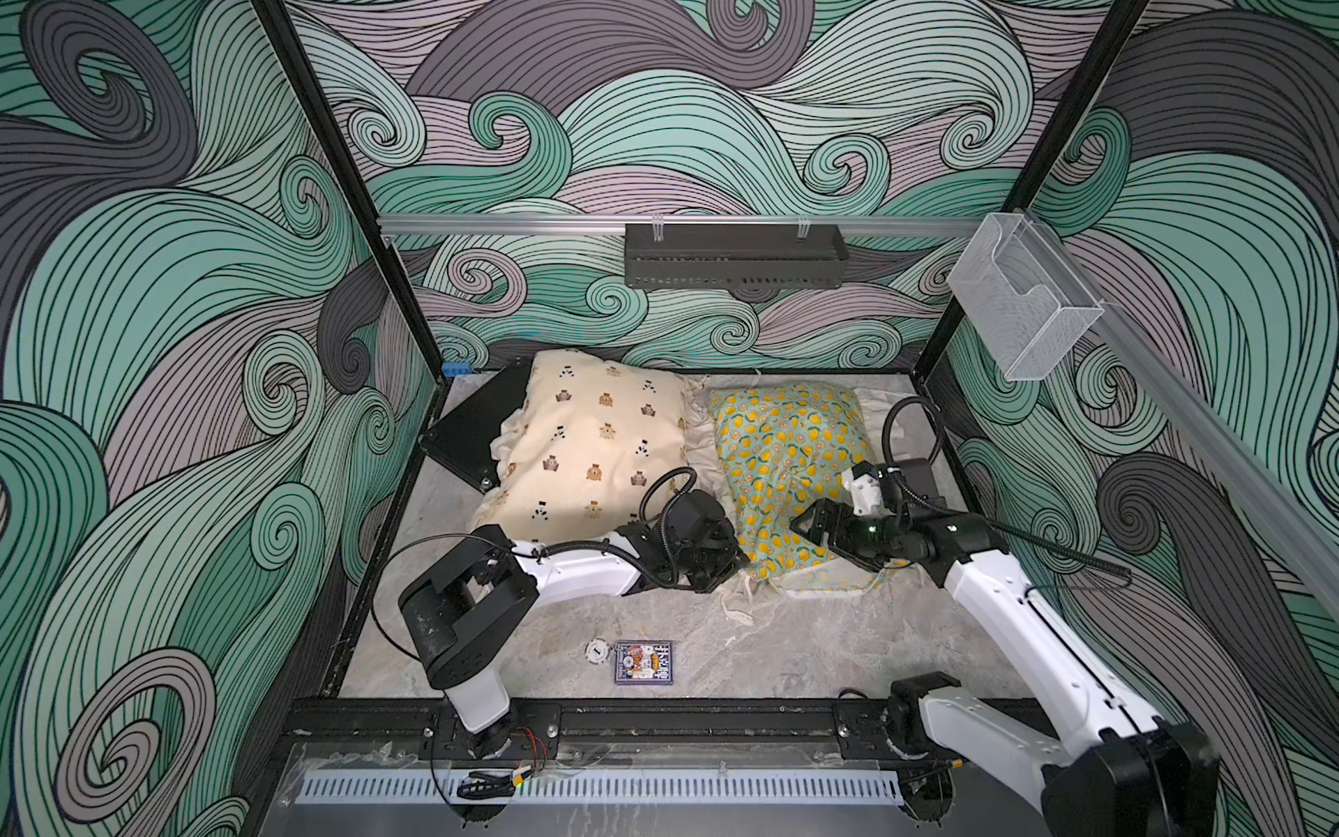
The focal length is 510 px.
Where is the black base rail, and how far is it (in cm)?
(537, 720), 75.7 cm
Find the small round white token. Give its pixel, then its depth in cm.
(596, 651), 82.5 cm
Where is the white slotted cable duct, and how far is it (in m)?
(865, 786), 0.708 m
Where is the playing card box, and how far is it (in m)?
(635, 662), 0.799 m
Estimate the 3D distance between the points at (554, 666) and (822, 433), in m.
0.63
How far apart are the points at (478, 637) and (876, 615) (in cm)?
69.5
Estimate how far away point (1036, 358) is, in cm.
80.3
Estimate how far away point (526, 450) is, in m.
0.92
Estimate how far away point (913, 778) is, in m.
0.71
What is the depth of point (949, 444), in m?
1.16
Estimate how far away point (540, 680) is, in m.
0.80
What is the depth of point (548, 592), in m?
0.49
